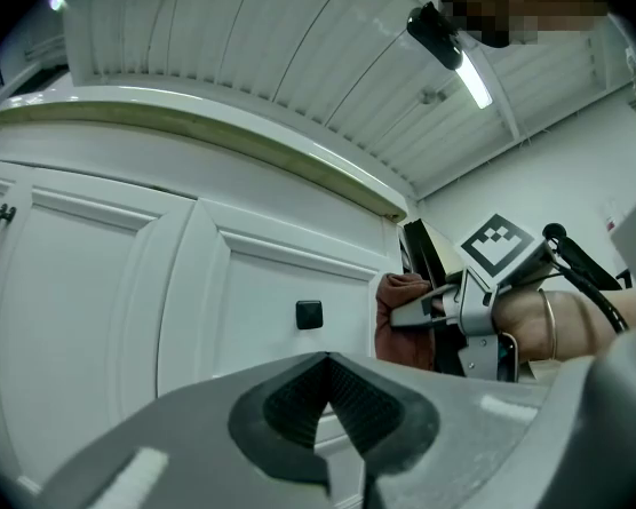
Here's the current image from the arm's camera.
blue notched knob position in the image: Not in this picture
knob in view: Y
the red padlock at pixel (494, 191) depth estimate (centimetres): Not in the image
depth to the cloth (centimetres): 18.6
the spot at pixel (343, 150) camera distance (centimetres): 210.6
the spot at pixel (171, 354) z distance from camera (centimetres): 11.0
